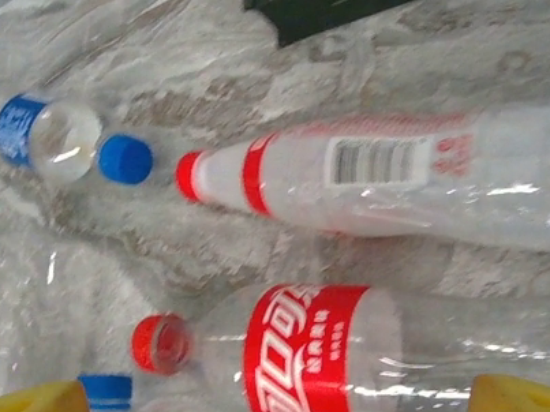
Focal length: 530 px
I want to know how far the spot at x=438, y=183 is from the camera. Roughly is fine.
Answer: About 19 cm.
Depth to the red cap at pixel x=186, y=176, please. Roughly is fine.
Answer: It's about 30 cm away.
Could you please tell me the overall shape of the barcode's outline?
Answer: Roughly rectangular
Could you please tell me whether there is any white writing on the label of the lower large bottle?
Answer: Yes, there is.
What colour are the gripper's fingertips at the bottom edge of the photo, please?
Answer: The gripper's fingertips are yellow.
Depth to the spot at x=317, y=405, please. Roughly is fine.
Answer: The camera is 20 cm from the spot at x=317, y=405.
